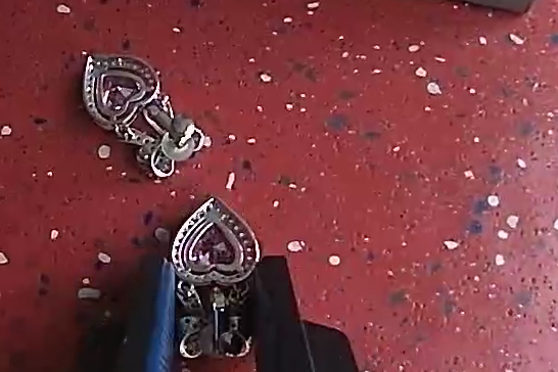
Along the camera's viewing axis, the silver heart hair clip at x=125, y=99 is 14cm out.
